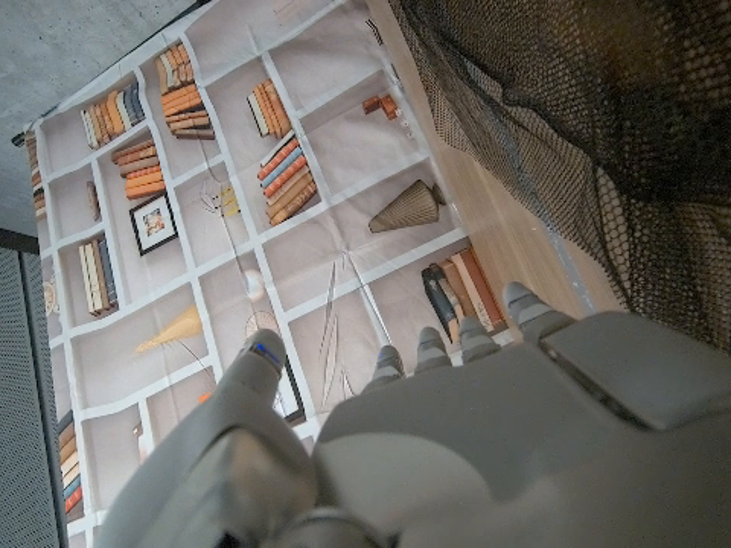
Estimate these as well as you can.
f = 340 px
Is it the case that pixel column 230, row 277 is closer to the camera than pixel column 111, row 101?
Yes.

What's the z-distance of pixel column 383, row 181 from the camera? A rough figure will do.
Depth: 0.61 metres.

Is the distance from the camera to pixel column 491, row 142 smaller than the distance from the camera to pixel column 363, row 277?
Yes.

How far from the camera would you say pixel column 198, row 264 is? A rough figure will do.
Roughly 0.64 metres from the viewpoint.

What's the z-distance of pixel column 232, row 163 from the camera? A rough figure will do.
That's 0.68 metres.

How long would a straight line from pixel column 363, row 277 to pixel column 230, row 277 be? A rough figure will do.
Close to 0.25 metres.

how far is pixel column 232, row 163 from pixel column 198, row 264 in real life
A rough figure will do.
Roughly 0.20 metres.

